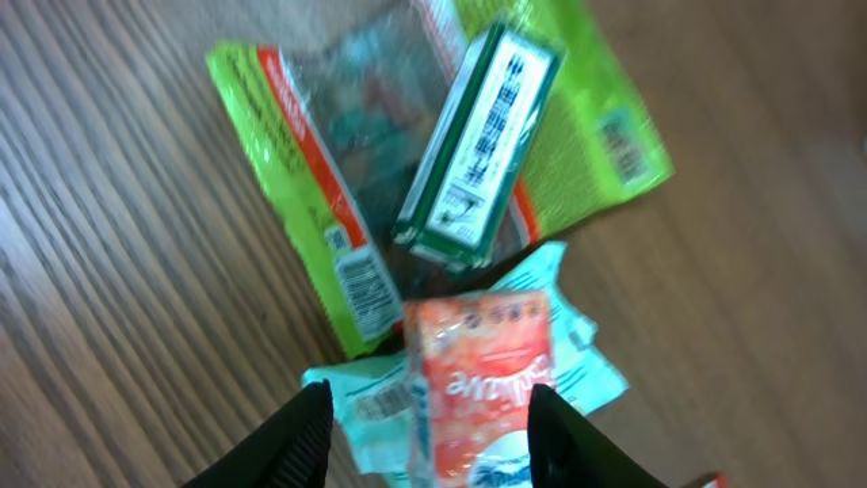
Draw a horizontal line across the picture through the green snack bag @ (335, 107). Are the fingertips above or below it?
below
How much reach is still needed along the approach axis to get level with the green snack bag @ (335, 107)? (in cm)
10.8 cm
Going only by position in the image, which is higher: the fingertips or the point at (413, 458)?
the fingertips
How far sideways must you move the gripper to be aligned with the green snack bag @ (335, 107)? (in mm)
38 mm to the left
